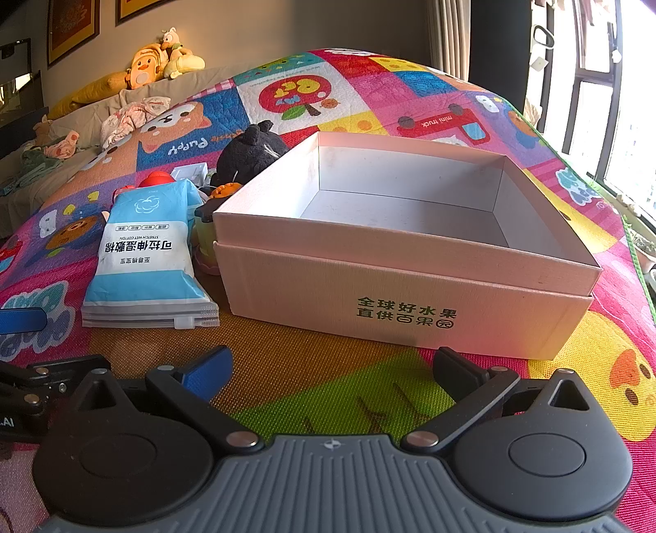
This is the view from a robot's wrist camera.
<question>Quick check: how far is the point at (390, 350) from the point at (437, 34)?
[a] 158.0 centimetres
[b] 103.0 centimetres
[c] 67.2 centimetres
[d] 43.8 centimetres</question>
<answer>[b]</answer>
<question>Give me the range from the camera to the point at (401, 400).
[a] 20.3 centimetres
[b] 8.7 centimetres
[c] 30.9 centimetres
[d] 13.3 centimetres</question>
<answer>[d]</answer>
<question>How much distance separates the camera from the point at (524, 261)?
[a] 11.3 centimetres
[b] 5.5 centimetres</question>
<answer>[a]</answer>
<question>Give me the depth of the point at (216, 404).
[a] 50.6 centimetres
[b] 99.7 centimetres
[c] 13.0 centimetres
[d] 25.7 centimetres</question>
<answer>[c]</answer>
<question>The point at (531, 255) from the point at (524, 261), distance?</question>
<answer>0.4 centimetres</answer>
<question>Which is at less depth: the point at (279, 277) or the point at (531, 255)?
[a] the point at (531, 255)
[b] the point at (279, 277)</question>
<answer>[a]</answer>
